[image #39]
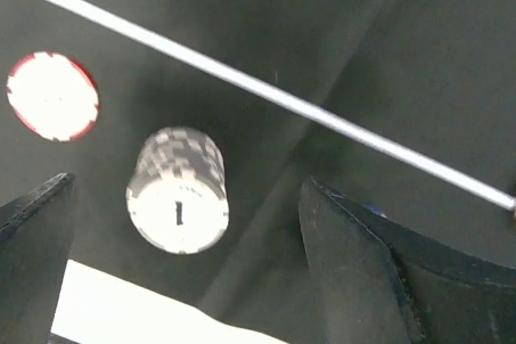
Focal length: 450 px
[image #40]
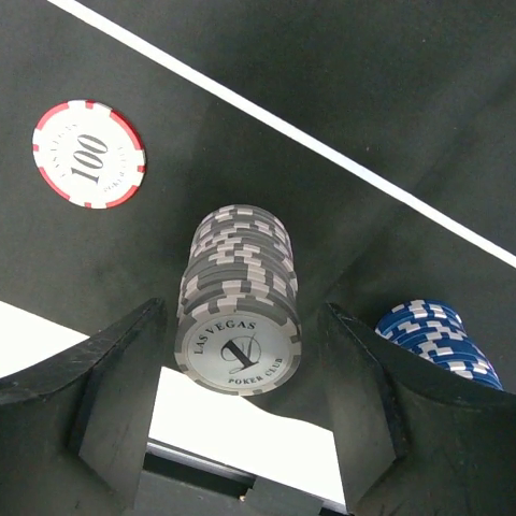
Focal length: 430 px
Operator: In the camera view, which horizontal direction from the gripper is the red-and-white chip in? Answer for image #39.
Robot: left
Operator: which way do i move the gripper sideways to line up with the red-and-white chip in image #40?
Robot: left
